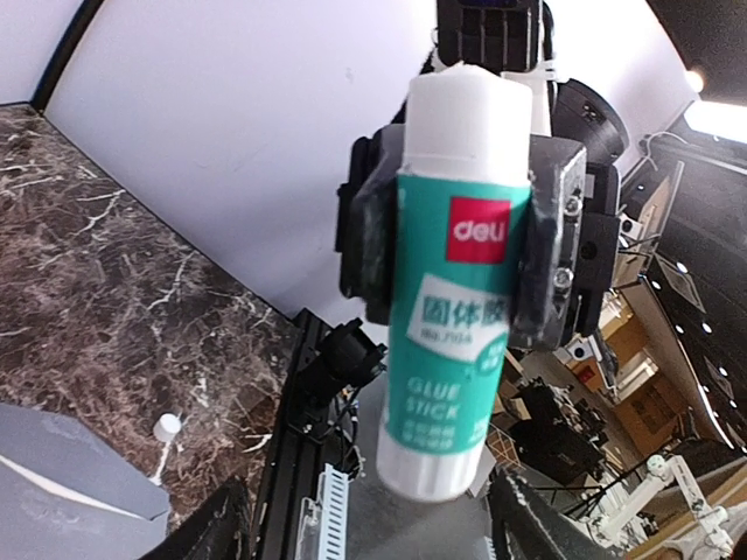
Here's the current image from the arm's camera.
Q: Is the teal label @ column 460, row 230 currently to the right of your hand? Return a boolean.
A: true
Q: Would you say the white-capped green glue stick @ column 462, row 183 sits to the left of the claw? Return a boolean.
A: false
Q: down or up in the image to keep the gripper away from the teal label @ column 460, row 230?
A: down
